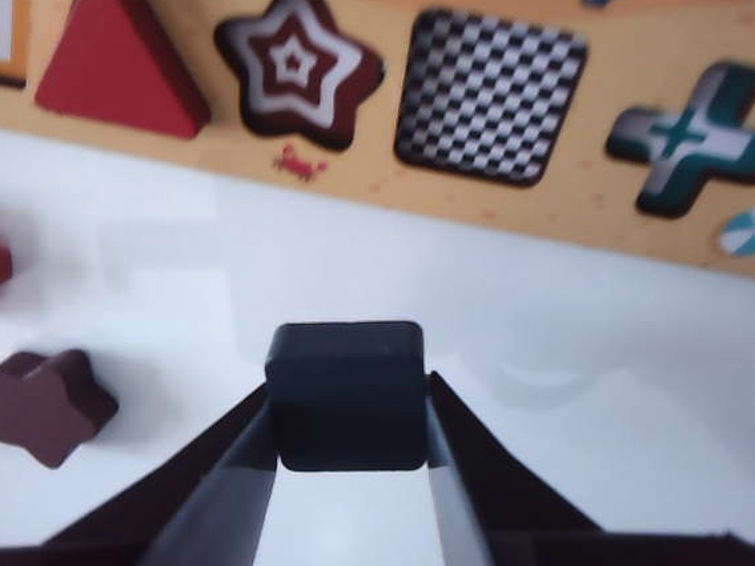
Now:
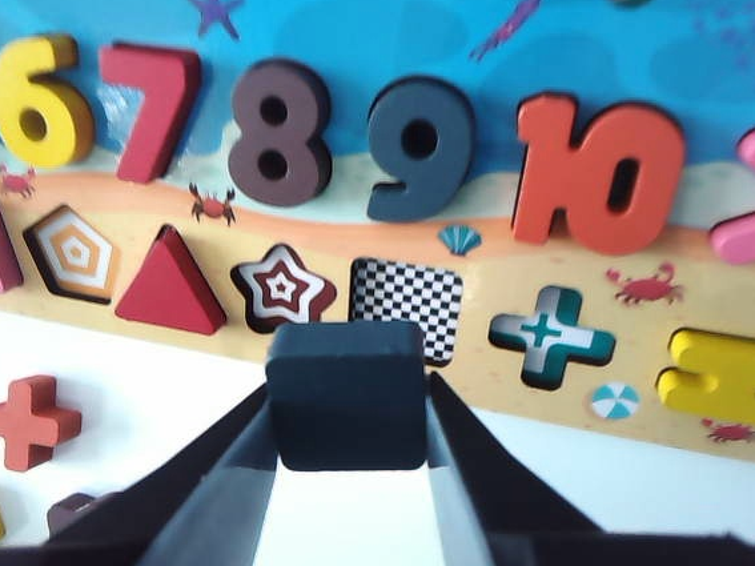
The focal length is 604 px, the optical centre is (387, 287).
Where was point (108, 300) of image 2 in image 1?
[21, 81]
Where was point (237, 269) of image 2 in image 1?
[224, 29]
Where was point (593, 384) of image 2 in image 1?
[732, 210]
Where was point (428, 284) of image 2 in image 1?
[526, 58]
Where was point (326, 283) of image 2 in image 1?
[367, 55]
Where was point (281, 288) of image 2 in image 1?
[293, 64]
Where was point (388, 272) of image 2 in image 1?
[466, 37]
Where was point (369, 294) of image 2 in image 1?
[431, 76]
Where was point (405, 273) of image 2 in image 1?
[493, 39]
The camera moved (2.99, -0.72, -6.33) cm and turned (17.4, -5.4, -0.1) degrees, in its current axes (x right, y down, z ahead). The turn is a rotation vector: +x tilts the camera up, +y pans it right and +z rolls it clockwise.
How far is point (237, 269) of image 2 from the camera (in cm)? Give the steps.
In image 1: (224, 29)
Lens distortion: small
Corrected for the turn = (224, 29) rotated by (-17.4, 5.4, 0.1) degrees = (294, 229)
Parallax in x = 294 − 237 = 57 px
Pixels from centre = 294 − 387 = -93 px
Depth = (focal length × move right − pixels from centre × move ahead) / parallax = (604 × 2.99 − (-93) × (-6.33)) / 57 = (1805.96 − 588.69) / 57 = 1217.27 / 57 = 21.4 cm
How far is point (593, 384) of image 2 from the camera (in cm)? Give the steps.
In image 1: (732, 210)
Lens distortion: small
Corrected for the turn = (732, 210) rotated by (-17.4, 5.4, 0.1) degrees = (815, 397)
Parallax in x = 815 − 593 = 222 px
Pixels from centre = 815 − 387 = 428 px
Depth = (focal length × move right − pixels from centre × move ahead) / parallax = (604 × 2.99 − 428 × (-6.33)) / 222 = (1805.96 − (-2709.24)) / 222 = 4515.2 / 222 = 20.3 cm
